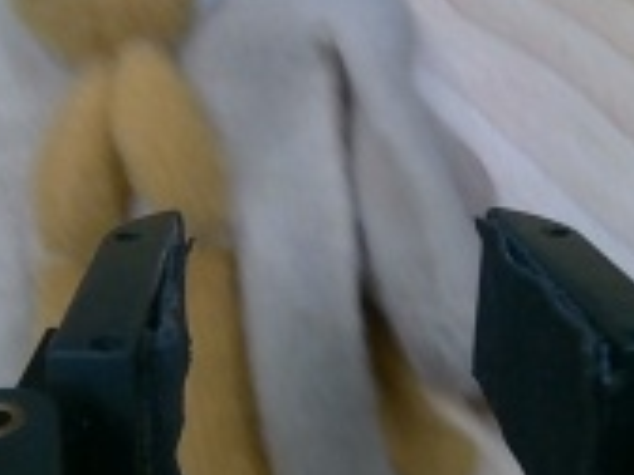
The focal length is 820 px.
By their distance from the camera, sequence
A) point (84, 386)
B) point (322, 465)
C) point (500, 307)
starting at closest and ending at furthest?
point (84, 386), point (500, 307), point (322, 465)

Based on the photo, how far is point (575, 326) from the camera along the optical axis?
75mm

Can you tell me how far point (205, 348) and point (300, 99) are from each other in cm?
5.1

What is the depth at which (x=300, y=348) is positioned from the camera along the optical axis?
0.130m

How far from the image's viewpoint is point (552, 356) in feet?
0.260

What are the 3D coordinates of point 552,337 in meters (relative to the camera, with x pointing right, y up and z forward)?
(0.022, -0.009, 0.079)

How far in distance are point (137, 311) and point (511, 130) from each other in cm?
11.7

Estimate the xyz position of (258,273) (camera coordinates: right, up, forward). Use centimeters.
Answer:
(-1.0, -0.6, 13.6)

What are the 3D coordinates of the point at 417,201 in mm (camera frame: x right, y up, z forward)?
(17, 6, 143)

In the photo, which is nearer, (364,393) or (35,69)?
(364,393)

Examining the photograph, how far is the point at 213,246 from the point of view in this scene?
0.139 m

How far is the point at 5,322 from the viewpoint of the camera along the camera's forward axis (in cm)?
15.5

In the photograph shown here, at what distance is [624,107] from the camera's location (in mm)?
175

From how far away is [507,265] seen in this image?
0.090 meters

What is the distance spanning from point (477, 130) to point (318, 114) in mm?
40

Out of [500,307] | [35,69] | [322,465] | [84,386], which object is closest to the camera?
[84,386]

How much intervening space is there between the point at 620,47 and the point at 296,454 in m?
0.116

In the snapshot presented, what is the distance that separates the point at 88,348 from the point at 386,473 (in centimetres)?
7.2

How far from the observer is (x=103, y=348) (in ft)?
0.233

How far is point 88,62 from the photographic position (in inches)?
6.25

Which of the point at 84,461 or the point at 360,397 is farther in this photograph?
the point at 360,397

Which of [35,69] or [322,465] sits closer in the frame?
[322,465]

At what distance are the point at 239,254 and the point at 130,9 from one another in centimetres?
5.5
